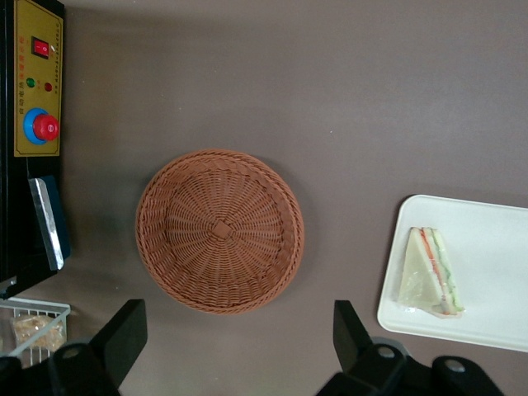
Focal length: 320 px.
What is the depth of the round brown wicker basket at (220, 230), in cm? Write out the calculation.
Actual size ≈ 29.1 cm
Edges: (136, 221), (303, 241)
Size in the image = sqrt((303 - 136)^2 + (241 - 221)^2) = 168 px
Distance = focal length * actual size / size in the image = 320 * 29.1 / 168 = 55.4 cm
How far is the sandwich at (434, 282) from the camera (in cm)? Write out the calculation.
Actual size ≈ 13.4 cm
Edges: (429, 312), (442, 237)
Size in the image = sqrt((442 - 429)^2 + (312 - 237)^2) = 76 px
Distance = focal length * actual size / size in the image = 320 * 13.4 / 76 = 56.4 cm
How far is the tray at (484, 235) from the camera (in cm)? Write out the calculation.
Actual size ≈ 26.6 cm
Edges: (451, 340), (469, 201)
Size in the image = sqrt((469 - 451)^2 + (340 - 201)^2) = 140 px
Distance = focal length * actual size / size in the image = 320 * 26.6 / 140 = 60.8 cm
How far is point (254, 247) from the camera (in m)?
0.584
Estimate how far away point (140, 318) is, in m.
0.143
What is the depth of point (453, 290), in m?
0.502
